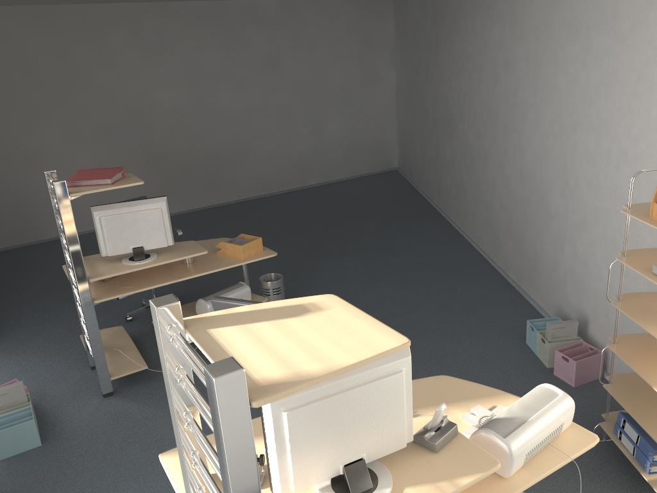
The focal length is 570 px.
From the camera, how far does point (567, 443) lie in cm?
219

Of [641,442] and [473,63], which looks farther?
[473,63]

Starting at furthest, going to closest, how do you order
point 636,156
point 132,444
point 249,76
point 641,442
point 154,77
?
point 249,76 > point 154,77 > point 132,444 > point 636,156 > point 641,442

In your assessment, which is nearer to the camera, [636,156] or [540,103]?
[636,156]

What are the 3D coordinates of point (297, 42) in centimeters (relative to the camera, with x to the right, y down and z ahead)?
(-49, -324, 903)

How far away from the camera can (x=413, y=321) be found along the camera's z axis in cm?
482

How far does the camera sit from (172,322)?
166 cm

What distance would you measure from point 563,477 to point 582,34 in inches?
109

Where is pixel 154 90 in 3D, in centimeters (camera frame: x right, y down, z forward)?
(-247, -222, 808)

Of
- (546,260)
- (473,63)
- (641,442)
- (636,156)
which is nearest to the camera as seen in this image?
(641,442)

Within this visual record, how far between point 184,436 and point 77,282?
234cm

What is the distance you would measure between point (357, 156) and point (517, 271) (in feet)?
17.6

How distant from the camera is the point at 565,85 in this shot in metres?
4.07

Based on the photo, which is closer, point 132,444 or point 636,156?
point 636,156

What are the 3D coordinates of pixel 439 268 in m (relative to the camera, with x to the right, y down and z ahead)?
(1.15, 0.23, 5.88)

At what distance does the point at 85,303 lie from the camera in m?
3.80

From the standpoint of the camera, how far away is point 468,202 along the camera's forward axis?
6573mm

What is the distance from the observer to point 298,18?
29.4ft

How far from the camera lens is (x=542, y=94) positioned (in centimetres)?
445

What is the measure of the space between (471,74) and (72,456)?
5.08m

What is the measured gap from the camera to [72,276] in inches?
164

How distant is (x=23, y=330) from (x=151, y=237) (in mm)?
2033

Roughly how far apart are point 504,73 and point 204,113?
4.85m
